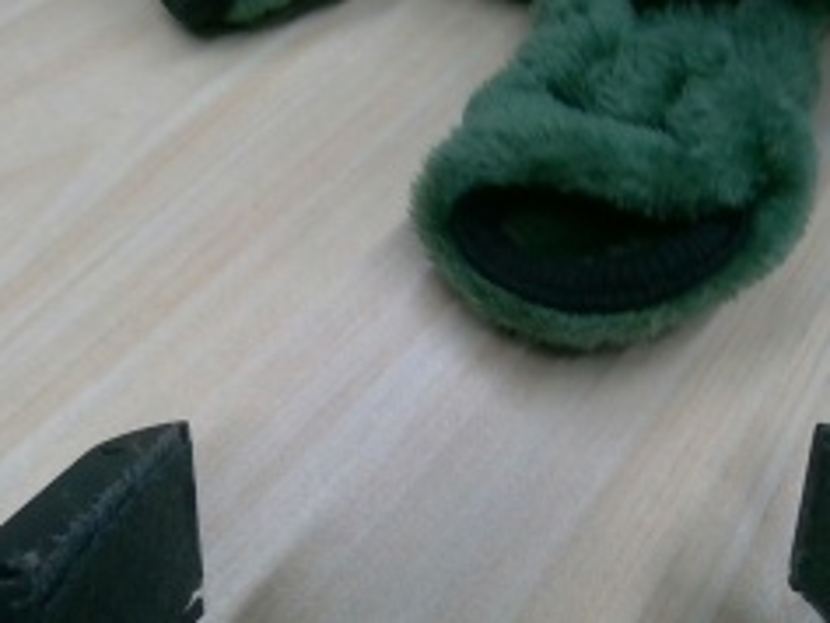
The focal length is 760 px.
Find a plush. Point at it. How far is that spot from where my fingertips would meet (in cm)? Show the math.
Where the fingertips would meet: pixel (499, 460), depth ≈ 11.2 cm
Plush: pixel (614, 194), depth ≈ 11.7 cm
Ahead = object depth − fingertip depth = 11.7 − 11.2 = 0.5 cm
Right of the fingertips ≈ 1.8 cm
Down from the fingertips ≈ -4.1 cm
Straight-line distance = √(ahead² + right² + down²) = √(0.5² + 1.8² + (-4.1)²) = 4.5 cm
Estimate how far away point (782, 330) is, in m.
0.132
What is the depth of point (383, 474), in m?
0.121
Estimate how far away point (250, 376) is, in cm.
13.1
